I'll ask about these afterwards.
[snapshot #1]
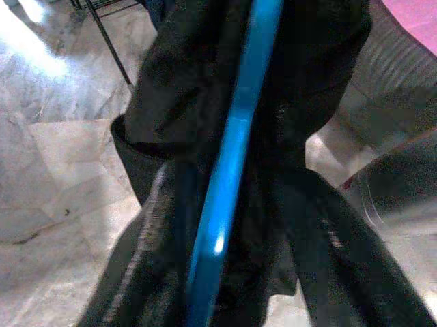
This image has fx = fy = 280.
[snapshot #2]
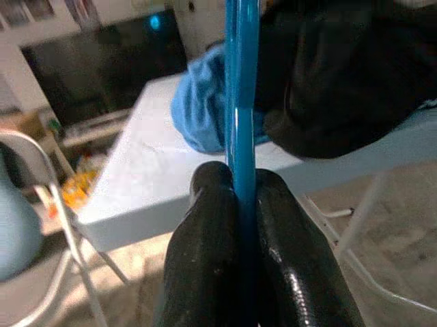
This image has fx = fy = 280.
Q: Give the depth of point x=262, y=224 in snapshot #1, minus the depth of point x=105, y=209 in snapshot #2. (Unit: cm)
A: -18.4 cm.
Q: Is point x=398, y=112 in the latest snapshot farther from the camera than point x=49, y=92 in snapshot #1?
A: Nope.
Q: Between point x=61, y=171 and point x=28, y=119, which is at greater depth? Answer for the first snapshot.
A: Point x=28, y=119.
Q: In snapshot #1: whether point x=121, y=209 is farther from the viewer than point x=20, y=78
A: Nope.
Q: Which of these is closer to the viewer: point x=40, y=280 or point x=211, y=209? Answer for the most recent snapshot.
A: Point x=211, y=209.
